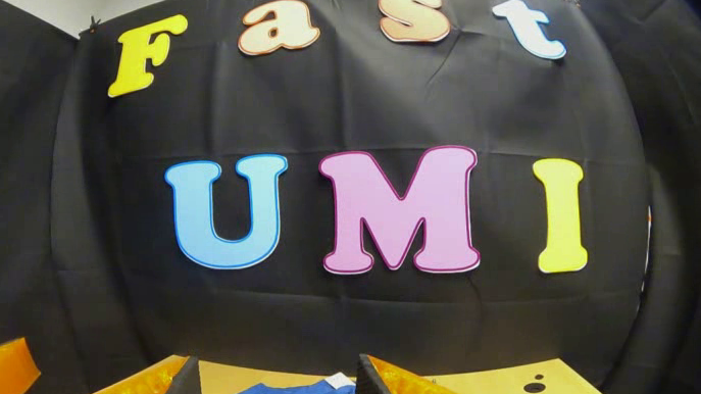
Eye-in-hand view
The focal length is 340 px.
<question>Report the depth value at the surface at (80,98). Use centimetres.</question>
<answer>About 72 centimetres.</answer>
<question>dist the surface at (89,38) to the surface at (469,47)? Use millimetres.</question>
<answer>About 1253 millimetres.</answer>
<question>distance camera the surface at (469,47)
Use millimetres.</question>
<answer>About 801 millimetres.</answer>
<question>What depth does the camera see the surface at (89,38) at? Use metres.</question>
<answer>About 0.75 metres.</answer>
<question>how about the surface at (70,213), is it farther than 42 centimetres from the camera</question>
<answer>Yes.</answer>
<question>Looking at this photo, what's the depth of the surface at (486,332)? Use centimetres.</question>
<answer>About 71 centimetres.</answer>
